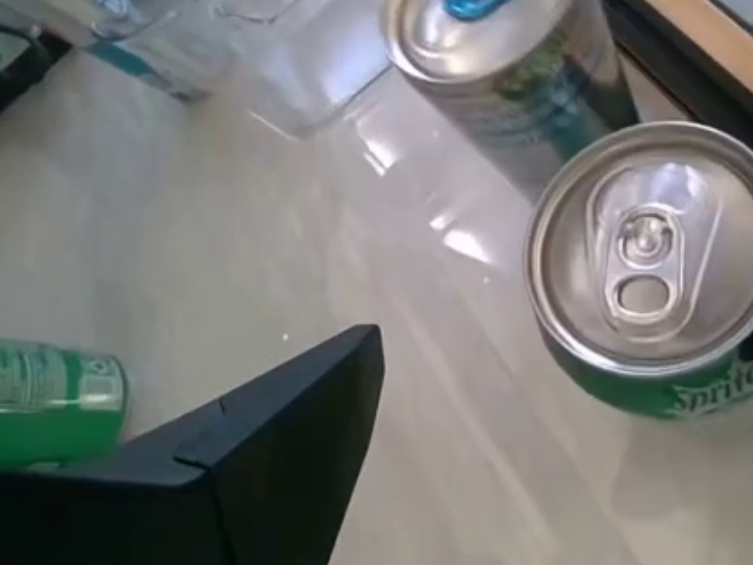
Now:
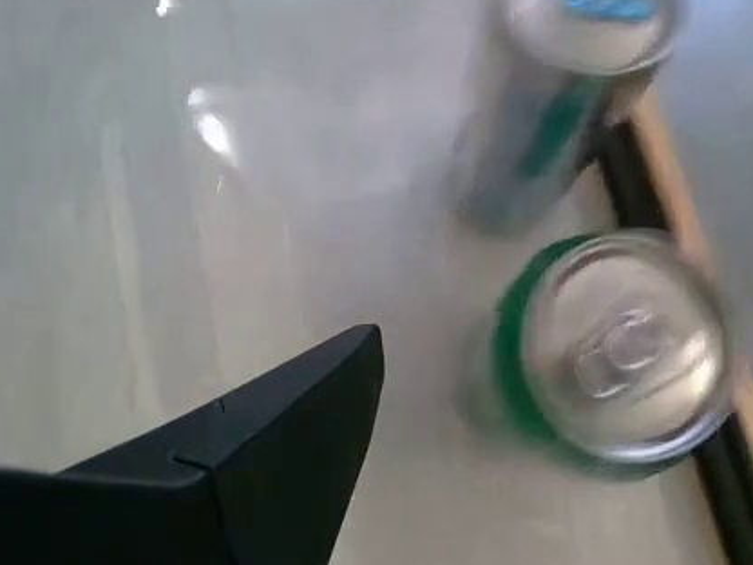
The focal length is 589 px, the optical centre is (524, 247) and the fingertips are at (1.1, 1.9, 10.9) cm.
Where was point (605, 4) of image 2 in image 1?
out of view
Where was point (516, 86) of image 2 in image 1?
[468, 122]
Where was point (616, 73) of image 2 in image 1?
[549, 32]
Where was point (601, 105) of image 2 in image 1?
[569, 56]
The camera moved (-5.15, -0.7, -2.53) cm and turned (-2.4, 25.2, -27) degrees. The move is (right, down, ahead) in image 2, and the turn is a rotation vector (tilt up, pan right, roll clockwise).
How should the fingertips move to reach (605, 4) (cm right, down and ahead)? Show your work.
Match in image 1: out of view, so can't triangulate
Estimated depth ≈ 15.1 cm
Right of the camera = (x - centre x) * depth / focal length = (605 - 524) * 15.1 / 589 = 2.1 cm
Down from the camera = (y - centre y) * depth / focal length = (4 - 247) * 15.1 / 589 = -6.2 cm
Offset = (right, down, depth) - fingertips = (2.1, -6.2, 15.1) - (1.1, 1.9, 10.9) = (1.0, -8.1, 4.2) cm
Is that point where the fingertips would close? no
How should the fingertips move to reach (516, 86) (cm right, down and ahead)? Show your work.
Match in image 1: (468, 122)
Lens distortion: small
With the camera's turn undone = (468, 122) rotated by (2.4, -25.2, 27) degrees = (268, -1)
Parallax in x = 268 - 516 = -248 px
Pixels from centre = 268 - 524 = -256 px
Depth = (focal length * move right - pixels from centre * move ahead) / parallax = (589 * (-5.15) - (-256) * (-2.53)) / (-248) = (-3033.35 - 647.68) / (-248) = -3681.03 / (-248) = 14.8 cm
Right of the camera = (x - centre x) * depth / focal length = (516 - 524) * 14.8 / 589 = -0.2 cm
Down from the camera = (y - centre y) * depth / focal length = (86 - 247) * 14.8 / 589 = -4.0 cm
Offset = (right, down, depth) - fingertips = (-0.2, -4.0, 14.8) - (1.1, 1.9, 10.9) = (-1.3, -5.9, 3.9) cm
Is that point where the fingertips would close? no
